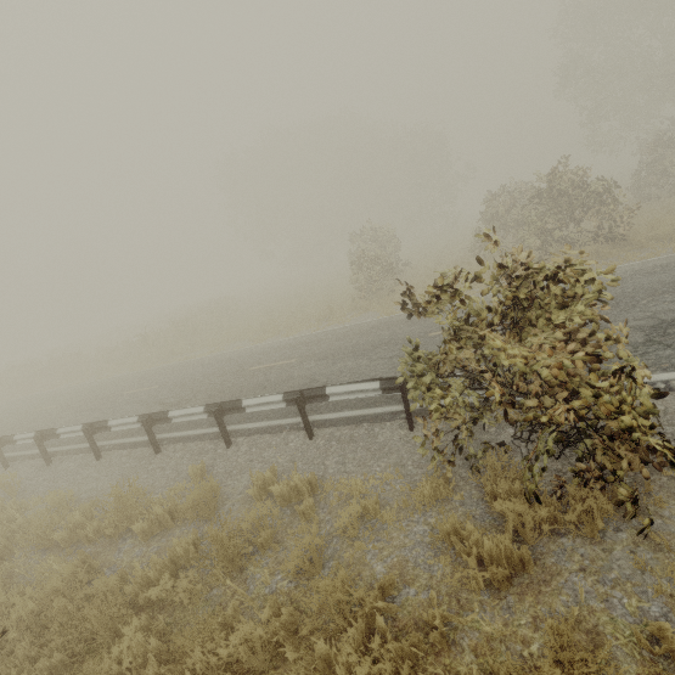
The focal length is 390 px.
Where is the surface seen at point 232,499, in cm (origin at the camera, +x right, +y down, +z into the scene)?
(-168, 256, 632)

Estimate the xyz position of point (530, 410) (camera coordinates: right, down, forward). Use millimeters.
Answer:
(1802, 668, 3711)

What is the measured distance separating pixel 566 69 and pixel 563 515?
34886 mm

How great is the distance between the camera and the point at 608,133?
3119 cm

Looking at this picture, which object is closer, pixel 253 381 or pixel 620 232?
pixel 253 381

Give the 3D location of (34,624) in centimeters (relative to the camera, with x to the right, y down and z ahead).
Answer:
(-369, 347, 483)

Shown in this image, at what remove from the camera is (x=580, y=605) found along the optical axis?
3.38m

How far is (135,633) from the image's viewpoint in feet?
14.2

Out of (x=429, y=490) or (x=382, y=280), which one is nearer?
(x=429, y=490)

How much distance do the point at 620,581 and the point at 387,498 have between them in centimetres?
252

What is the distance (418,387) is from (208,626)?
328 cm

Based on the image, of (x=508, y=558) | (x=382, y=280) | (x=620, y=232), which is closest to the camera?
(x=508, y=558)

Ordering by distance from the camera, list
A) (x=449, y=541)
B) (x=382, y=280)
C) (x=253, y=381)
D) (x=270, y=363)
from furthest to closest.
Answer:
1. (x=382, y=280)
2. (x=270, y=363)
3. (x=253, y=381)
4. (x=449, y=541)

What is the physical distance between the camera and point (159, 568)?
500 centimetres

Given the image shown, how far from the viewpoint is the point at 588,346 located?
3.77 m

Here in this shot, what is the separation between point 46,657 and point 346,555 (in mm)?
3333

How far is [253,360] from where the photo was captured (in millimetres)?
13579

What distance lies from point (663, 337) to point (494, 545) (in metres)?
5.27

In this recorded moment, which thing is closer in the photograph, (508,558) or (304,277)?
(508,558)

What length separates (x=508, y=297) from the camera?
3.87 m

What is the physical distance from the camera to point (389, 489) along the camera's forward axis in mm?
5403
